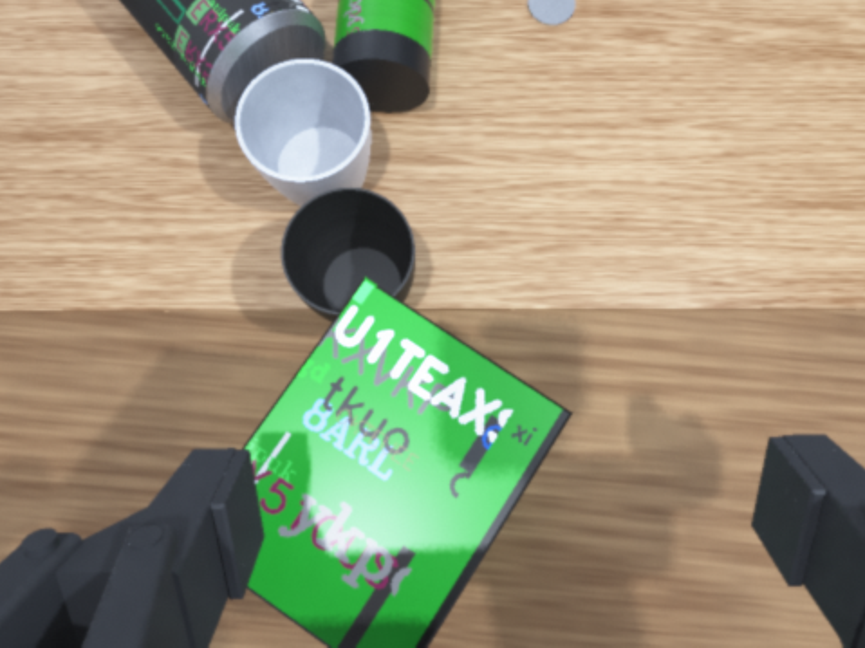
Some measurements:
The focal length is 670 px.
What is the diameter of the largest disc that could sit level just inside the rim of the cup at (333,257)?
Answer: About 5.2 centimeters
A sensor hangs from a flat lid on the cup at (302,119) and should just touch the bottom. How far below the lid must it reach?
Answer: About 4.7 centimeters
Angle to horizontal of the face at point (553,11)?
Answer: About 0°
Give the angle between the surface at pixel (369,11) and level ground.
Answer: About 12°
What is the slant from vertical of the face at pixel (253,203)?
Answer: About 90°
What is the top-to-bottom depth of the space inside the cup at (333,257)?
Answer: About 5.4 centimeters
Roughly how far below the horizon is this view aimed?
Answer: About 78°
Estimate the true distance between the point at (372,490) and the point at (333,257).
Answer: About 19.0 centimeters
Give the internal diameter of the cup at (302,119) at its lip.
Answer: About 5.4 centimeters
